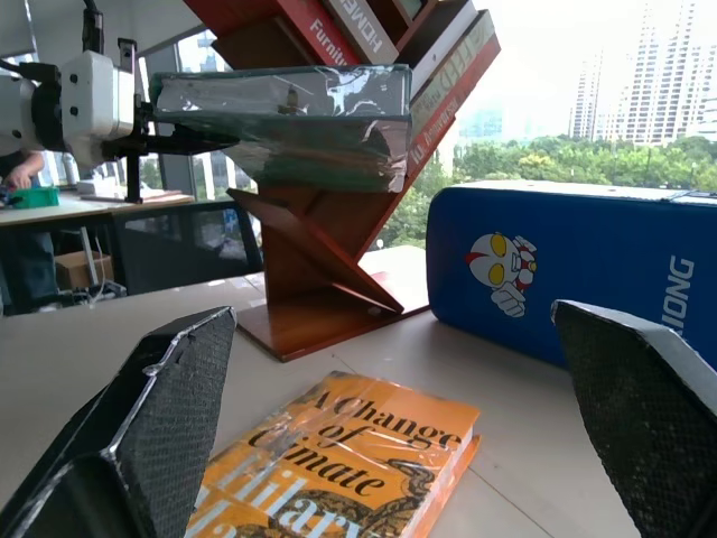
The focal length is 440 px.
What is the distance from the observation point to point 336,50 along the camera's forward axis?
39.2cm

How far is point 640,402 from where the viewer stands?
0.071 metres

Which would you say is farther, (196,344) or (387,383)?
(387,383)

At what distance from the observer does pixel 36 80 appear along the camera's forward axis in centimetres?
31.1

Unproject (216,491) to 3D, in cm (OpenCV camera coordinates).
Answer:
(-7.8, 12.9, 25.6)

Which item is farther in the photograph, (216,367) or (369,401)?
(369,401)

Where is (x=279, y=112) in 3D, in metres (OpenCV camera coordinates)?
(-0.045, -0.098, 0.275)

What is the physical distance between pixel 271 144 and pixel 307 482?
0.782 ft

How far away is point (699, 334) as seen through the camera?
1.012 ft

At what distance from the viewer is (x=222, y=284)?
70.5 cm

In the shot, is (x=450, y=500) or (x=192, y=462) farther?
(x=450, y=500)

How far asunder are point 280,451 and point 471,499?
4.88 inches

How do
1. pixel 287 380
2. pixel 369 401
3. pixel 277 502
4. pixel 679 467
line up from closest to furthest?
pixel 679 467 < pixel 277 502 < pixel 369 401 < pixel 287 380

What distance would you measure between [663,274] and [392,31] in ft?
1.102

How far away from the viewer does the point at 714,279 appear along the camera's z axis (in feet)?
0.972

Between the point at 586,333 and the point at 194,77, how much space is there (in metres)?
0.283

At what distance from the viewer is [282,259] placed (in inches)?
23.47

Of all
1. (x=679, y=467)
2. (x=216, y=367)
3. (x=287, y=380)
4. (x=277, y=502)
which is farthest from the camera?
(x=287, y=380)

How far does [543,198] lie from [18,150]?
0.423 meters

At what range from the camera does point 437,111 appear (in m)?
0.485

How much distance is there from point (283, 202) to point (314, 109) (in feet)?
0.610

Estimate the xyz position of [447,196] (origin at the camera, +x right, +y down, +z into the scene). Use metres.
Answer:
(0.104, -0.078, 0.477)

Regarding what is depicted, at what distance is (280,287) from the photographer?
0.610 metres
